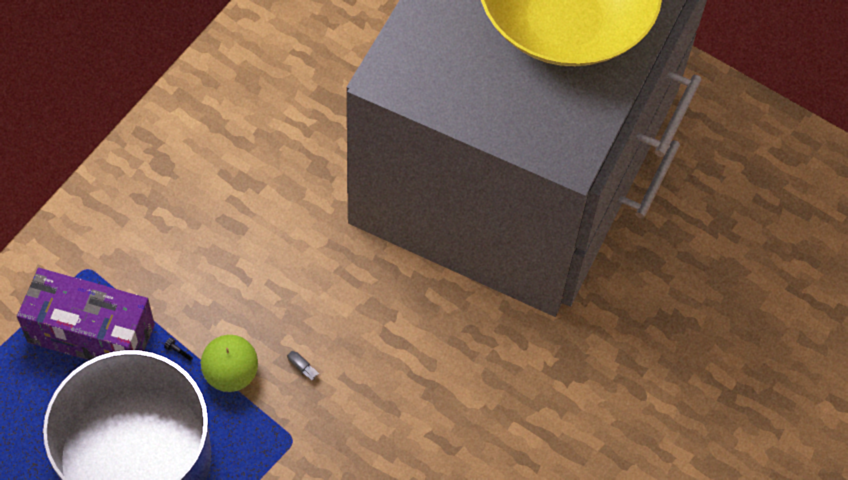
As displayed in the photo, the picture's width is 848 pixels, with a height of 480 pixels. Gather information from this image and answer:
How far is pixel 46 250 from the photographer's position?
197.5 centimetres

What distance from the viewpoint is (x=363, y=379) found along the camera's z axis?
1914 mm

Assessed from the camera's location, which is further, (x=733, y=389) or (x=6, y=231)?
(x=6, y=231)

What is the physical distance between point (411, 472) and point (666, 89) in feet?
1.703

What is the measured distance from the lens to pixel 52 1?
127.08 inches

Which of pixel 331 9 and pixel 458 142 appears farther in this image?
pixel 331 9

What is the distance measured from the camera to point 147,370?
1850 millimetres

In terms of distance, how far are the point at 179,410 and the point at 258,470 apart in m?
0.113

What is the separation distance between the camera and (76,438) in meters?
1.865

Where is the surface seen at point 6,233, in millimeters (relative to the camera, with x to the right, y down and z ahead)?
(-738, -11, 2995)

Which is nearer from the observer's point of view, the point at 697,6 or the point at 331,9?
the point at 697,6

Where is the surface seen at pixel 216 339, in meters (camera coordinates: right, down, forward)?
(-0.230, 0.110, 1.876)

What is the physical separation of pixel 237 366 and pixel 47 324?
0.212m

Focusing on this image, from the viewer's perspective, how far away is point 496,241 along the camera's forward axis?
187.1cm

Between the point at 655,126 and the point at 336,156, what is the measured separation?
0.383 meters

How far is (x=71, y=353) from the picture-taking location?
75.16 inches

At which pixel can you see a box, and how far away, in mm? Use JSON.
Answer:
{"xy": [83, 316], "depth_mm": 1859}

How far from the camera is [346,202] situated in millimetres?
2019
